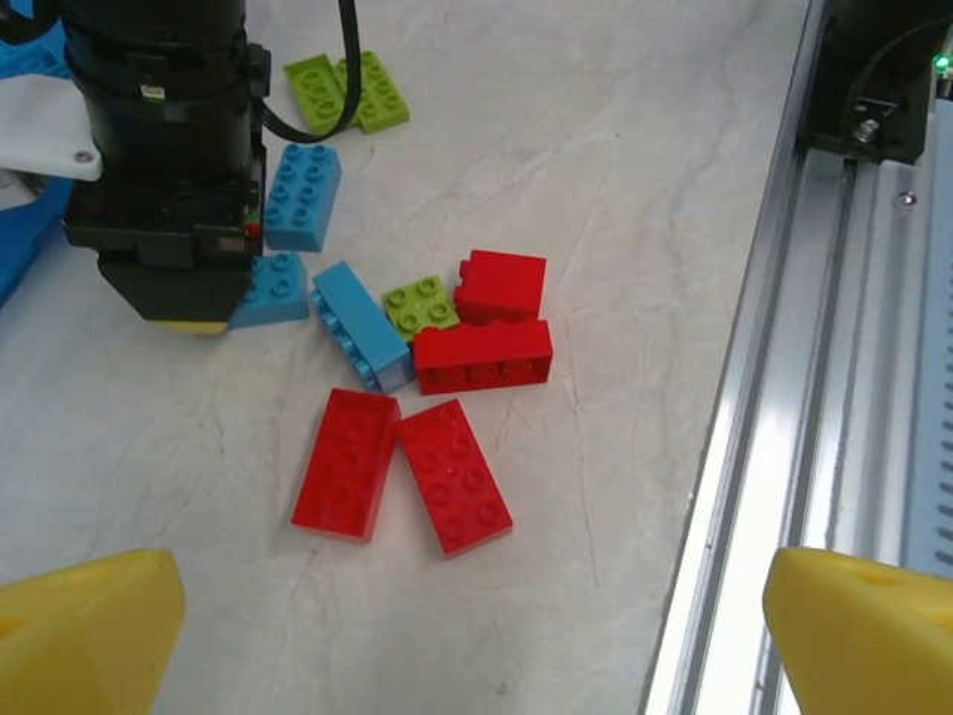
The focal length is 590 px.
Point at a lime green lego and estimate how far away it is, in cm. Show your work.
Pixel: (419, 306)
Edges: (390, 320), (449, 298)
Size in the image = √((449 − 390)² + (320 − 298)²) = 63 px
Real size ≈ 3.2 cm
Distance from the camera = focal length × real size ÷ size in the image = 590 × 3.2 ÷ 63 = 30.0 cm
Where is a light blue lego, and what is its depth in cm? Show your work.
Pixel: (378, 353)
Edges: (323, 271), (400, 387)
Size in the image = √((400 − 323)² + (387 − 271)²) = 139 px
Real size ≈ 6.9 cm
Distance from the camera = focal length × real size ÷ size in the image = 590 × 6.9 ÷ 139 = 29.3 cm
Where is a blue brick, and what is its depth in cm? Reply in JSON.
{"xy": [306, 185], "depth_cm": 33.0}
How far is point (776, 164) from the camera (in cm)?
35.8
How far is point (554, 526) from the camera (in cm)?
26.4
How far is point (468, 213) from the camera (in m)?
0.346
